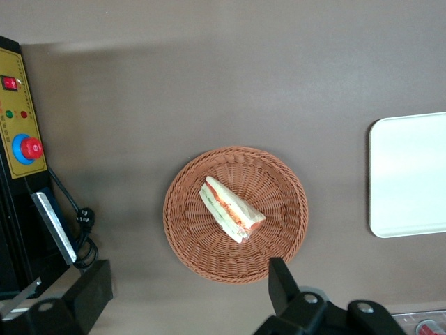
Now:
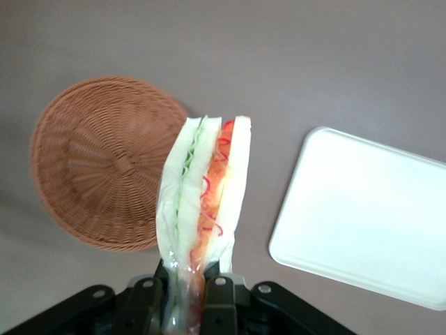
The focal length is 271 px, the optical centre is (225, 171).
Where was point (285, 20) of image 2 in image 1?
[317, 49]
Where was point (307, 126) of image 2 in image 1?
[365, 123]
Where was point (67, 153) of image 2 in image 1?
[186, 221]
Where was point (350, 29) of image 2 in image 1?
[372, 34]
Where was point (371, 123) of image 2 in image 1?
[417, 99]
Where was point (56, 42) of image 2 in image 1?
[146, 140]
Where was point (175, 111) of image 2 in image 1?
[266, 157]
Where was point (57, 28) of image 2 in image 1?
[143, 130]
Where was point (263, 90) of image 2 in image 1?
[321, 110]
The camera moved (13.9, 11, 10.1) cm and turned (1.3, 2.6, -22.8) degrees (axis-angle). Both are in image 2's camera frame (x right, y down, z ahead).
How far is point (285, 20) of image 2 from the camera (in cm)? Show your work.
Same point in image 1: (317, 49)
Lens distortion: small
With the camera's turn undone = (317, 49) rotated by (-1.3, -2.6, 22.8) degrees = (341, 100)
Disparity in y = 100 - 20 = 80 px
Pixels from centre = 100 - 171 = -71 px
Depth = (focal length * move down - pixels from centre * move ahead) / disparity = (271 * 11 - (-71) * 10.1) / 80 = (2981 - (-717.1)) / 80 = 3698.1 / 80 = 46.2 cm
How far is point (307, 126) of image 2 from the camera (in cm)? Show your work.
Same point in image 1: (365, 123)
Lens distortion: small
With the camera's turn undone = (365, 123) rotated by (-1.3, -2.6, 22.8) degrees = (356, 184)
Disparity in y = 184 - 126 = 58 px
Pixels from centre = 184 - 171 = 13 px
Depth = (focal length * move down - pixels from centre * move ahead) / disparity = (271 * 11 - 13 * 10.1) / 58 = (2981 - 131.3) / 58 = 2849.7 / 58 = 49.1 cm
